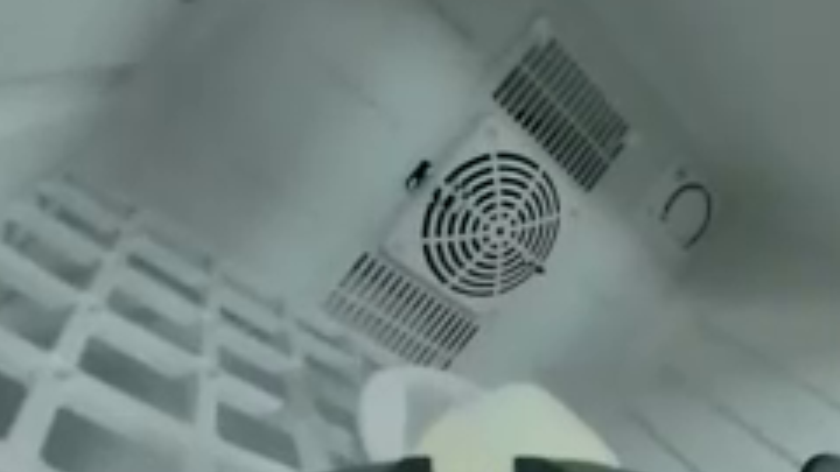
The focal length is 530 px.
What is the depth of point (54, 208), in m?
0.142
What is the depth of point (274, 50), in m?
0.213
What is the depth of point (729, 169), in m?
0.333
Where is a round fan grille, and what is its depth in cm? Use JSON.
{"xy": [498, 211], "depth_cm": 27.3}
